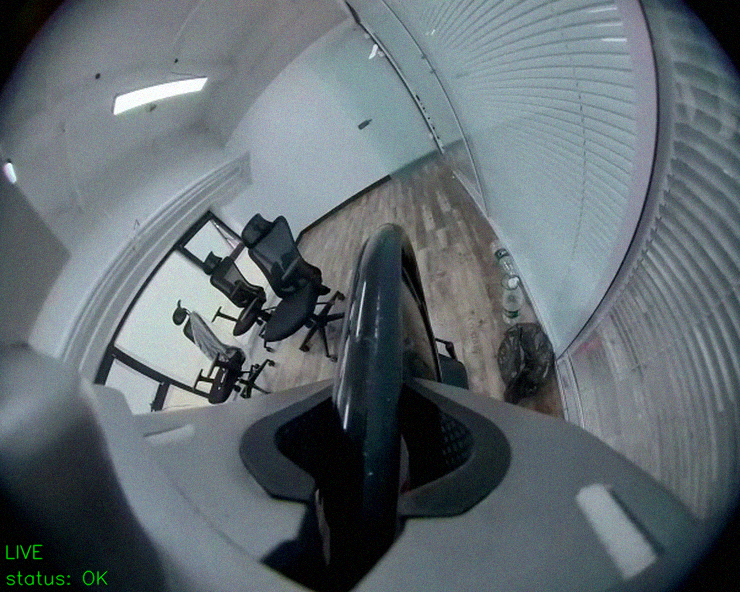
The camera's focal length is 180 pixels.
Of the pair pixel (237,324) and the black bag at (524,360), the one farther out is pixel (237,324).
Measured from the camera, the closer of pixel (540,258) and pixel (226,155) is pixel (540,258).
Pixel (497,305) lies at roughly 0.9 meters from the camera.
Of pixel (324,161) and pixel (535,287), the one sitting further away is pixel (324,161).
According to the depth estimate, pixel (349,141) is 2.5 meters from the camera.
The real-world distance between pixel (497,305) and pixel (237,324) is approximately 2.5 meters.
